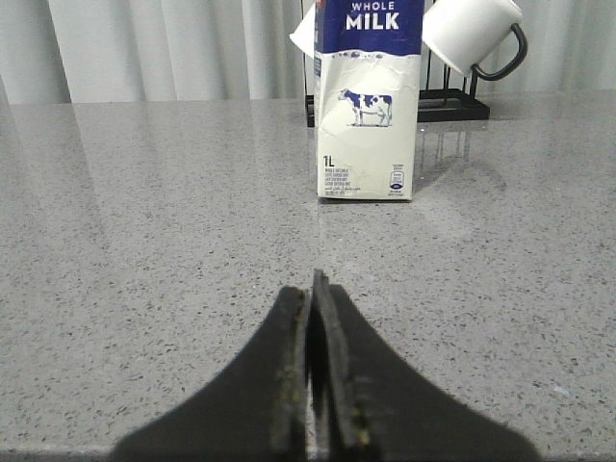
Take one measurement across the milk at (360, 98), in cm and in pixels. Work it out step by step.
Physical span ≈ 7.2 cm
Edges: (314, 98), (416, 100)
Span in the image = √((416 - 314)² + (100 - 98)²) = 102 px
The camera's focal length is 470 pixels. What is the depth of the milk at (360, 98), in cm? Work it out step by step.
Depth = focal length × physical span / span in the image = 470 × 7.2 / 102 = 33.2 cm
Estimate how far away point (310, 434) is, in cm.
17.8
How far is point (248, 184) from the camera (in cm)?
42.1
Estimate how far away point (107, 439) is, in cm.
18.3
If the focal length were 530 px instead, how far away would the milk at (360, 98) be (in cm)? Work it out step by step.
Depth = focal length × physical span / span in the image = 530 × 7.2 / 102 = 37.4 cm
